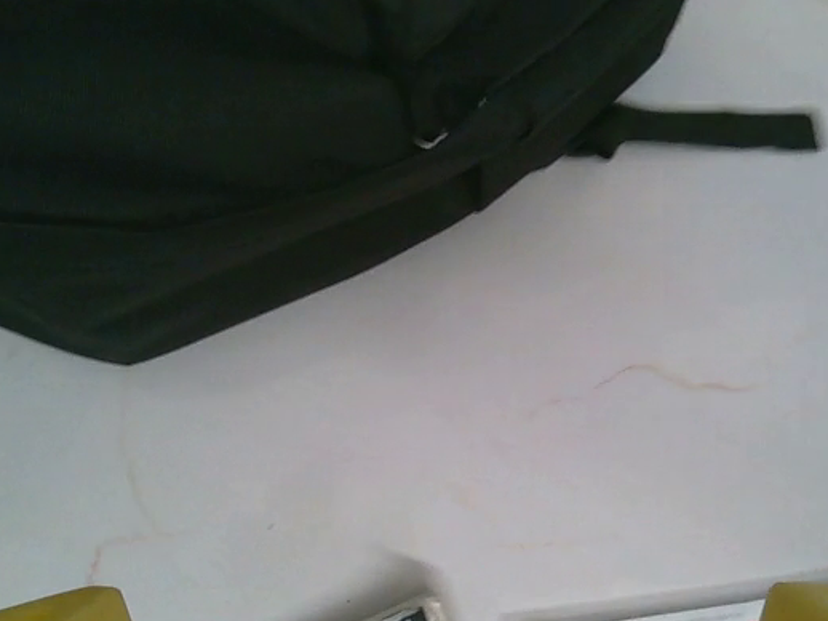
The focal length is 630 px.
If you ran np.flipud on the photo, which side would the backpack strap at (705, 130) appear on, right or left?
right
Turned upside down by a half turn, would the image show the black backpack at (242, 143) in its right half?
yes
